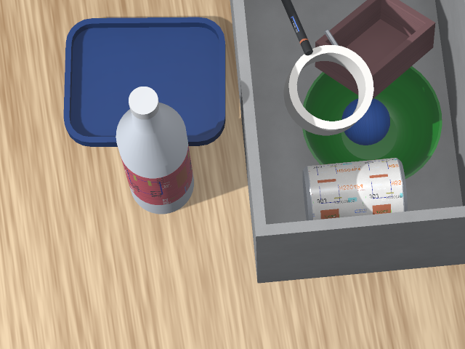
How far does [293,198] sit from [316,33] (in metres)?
0.209

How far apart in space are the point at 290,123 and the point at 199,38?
15.4 centimetres

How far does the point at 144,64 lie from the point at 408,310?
432mm

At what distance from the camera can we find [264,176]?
1967 mm

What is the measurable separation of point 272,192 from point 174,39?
22.5 centimetres

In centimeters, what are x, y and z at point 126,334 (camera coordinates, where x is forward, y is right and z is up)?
(192.0, -12.2, -18.4)

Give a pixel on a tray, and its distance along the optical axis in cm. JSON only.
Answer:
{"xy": [380, 41], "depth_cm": 195.5}

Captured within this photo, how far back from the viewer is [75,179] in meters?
1.974

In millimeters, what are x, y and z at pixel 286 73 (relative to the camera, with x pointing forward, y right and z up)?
(2003, 65, 122)

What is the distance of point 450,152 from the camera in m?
1.970

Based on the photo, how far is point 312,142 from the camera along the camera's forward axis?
1937 millimetres

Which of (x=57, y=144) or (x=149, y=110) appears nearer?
(x=149, y=110)

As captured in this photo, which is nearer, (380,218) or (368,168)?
(380,218)

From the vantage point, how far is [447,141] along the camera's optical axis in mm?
1974

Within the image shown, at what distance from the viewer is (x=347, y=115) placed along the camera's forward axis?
193.4 centimetres

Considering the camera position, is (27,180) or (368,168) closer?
(368,168)

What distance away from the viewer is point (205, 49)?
201.4cm

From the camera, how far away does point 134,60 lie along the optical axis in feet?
6.600
